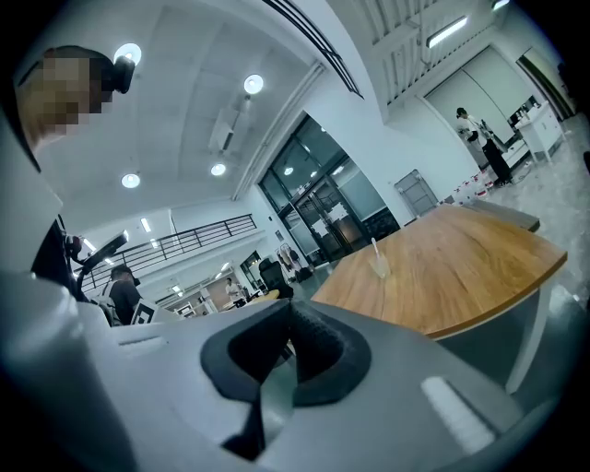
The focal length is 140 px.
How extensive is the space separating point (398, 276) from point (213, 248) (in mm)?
4534

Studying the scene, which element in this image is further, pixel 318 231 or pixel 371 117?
pixel 318 231

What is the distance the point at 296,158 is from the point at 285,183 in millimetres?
992

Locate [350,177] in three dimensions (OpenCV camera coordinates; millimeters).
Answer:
(1500, -1396, 3322)

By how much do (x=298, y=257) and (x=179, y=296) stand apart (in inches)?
208.09

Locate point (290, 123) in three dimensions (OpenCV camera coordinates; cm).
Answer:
(-6.5, -323.0, 353.2)

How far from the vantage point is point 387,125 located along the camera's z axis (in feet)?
7.09

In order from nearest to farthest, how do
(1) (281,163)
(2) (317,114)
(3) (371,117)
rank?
(3) (371,117) → (2) (317,114) → (1) (281,163)

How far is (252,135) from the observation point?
4.18 meters

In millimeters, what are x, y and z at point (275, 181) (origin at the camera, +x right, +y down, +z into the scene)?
(-674, -1888, 5039)

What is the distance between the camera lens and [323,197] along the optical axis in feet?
13.07

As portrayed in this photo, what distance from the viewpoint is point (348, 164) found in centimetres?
324.5

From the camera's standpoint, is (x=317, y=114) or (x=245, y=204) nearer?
(x=317, y=114)

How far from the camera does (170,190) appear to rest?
3.90 m

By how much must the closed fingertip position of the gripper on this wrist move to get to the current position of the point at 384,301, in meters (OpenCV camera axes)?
(0.302, 0.175, 0.263)

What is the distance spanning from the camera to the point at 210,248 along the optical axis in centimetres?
386.5

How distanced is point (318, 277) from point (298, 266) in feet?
3.35

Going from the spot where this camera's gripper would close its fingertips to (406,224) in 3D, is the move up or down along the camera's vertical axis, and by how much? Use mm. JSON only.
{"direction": "up", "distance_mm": 197}

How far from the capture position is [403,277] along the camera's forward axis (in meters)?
0.41

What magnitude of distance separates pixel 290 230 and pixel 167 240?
4259 mm

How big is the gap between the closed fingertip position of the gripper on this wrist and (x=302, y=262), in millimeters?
4880

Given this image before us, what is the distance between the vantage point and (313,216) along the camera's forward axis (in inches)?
172.36

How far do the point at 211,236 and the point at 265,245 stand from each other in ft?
7.27

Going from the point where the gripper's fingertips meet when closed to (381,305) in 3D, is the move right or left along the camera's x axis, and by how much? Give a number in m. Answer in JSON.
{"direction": "right", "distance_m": 0.286}

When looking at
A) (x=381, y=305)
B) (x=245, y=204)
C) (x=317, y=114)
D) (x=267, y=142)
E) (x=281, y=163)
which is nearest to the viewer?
(x=381, y=305)

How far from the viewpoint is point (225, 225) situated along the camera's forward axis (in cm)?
478.1

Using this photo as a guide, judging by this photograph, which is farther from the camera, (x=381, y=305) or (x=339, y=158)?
(x=339, y=158)
